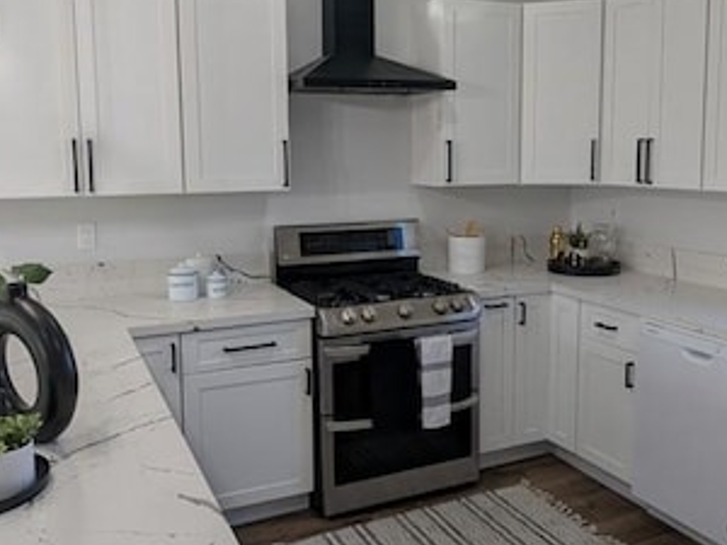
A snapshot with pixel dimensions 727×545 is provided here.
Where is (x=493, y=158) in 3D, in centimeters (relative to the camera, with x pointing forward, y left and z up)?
(366, -69, 61)

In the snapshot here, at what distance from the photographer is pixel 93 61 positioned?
9.52ft

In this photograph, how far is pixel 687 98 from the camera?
10.0ft

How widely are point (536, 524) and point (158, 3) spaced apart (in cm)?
274

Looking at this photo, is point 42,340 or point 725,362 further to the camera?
point 725,362

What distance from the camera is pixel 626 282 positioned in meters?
3.53

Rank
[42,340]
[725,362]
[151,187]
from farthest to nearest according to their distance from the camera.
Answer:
[151,187] > [725,362] > [42,340]

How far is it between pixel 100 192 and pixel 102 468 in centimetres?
177

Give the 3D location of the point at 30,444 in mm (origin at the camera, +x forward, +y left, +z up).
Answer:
(1403, 626, -321)

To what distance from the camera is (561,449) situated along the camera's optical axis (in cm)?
368

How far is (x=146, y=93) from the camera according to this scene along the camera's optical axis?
3.01 meters

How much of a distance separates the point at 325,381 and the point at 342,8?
5.83 ft

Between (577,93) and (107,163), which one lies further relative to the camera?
(577,93)

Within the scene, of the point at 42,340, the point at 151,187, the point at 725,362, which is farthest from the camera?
the point at 151,187

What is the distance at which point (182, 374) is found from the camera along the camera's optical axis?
2.88 metres

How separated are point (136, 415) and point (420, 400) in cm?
163

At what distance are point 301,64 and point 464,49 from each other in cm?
83

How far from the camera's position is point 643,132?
3309 millimetres

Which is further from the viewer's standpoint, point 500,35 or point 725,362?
point 500,35

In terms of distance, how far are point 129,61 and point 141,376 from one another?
150cm

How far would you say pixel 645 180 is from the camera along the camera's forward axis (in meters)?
3.33

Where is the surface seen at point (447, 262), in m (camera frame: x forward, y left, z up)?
(3.97, -0.48, 0.06)

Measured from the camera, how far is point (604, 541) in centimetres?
293
